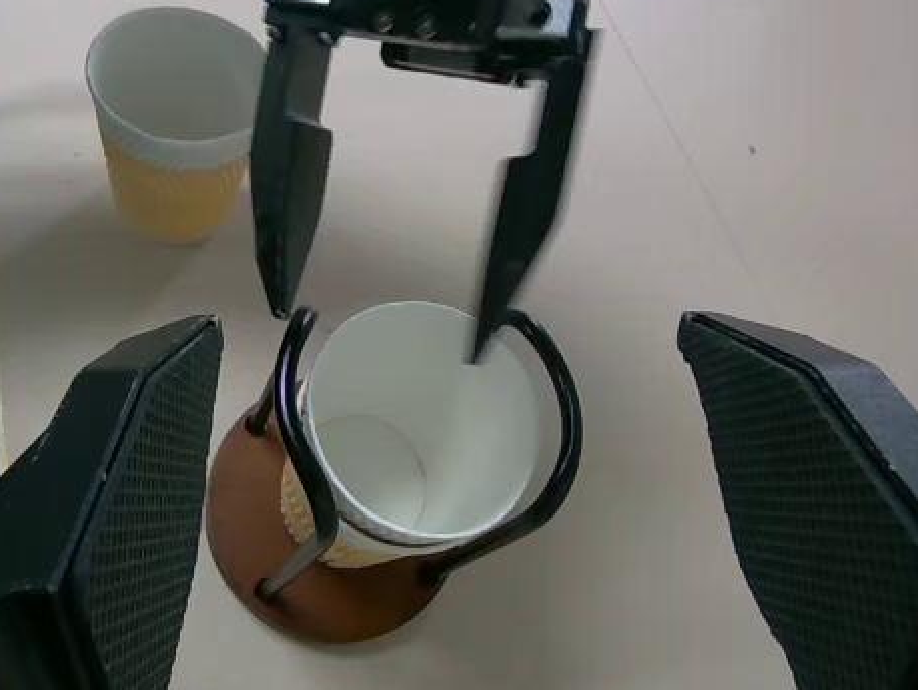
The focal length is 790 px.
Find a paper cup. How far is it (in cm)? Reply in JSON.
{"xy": [171, 75], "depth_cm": 33.9}
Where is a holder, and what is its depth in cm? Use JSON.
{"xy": [319, 602], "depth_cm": 30.0}
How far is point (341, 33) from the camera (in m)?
0.194
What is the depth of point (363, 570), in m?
0.309
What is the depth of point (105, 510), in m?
0.064
